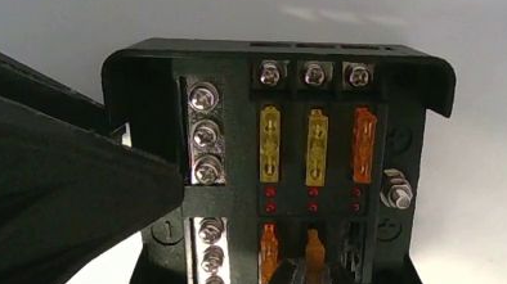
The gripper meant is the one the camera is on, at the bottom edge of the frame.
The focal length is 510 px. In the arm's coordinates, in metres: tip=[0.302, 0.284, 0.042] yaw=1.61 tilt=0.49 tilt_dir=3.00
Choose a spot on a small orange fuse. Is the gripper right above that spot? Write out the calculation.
Small orange fuse: at (315, 248)
Where the gripper would land: (302, 270)
Error right in the image ≈ 0.004 m
Error up in the image ≈ 0.007 m
Image right, in the arm's axes = (cos(yaw), sin(yaw)) = (cos(1.61), sin(1.61)) = (-0.039, 0.999)
Image up, in the arm's axes = (-sin(yaw), cos(yaw)) = (-0.999, -0.039)
Move = error right × image right + error up × image up = 0.004 × (-0.039, 0.999) + 0.007 × (-0.999, -0.039) = (-0.007, 0.004) m
New position = tip + move = (0.302, 0.284) + (-0.007, 0.004) = (0.295, 0.288) m
Length of the move = √((-0.007)² + 0.004²) = 0.008 m
Lined up (within 0.02 m)? 0.008 < 0.02, so yes
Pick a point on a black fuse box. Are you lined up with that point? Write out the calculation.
Black fuse box: at (292, 91)
Where the gripper would land: (302, 270)
Error right in the image ≈ -0.001 m
Error up in the image ≈ 0.052 m
Image right, in the arm's axes = (cos(yaw), sin(yaw)) = (cos(1.61), sin(1.61)) = (-0.039, 0.999)
Image up, in the arm's axes = (-sin(yaw), cos(yaw)) = (-0.999, -0.039)
Move = error right × image right + error up × image up = -0.001 × (-0.039, 0.999) + 0.052 × (-0.999, -0.039) = (-0.052, -0.003) m
New position = tip + move = (0.302, 0.284) + (-0.052, -0.003) = (0.250, 0.281) m
Length of the move = √((-0.052)² + (-0.003)²) = 0.052 m
Lined up (within 0.02 m)? 0.052 ≥ 0.02, so no
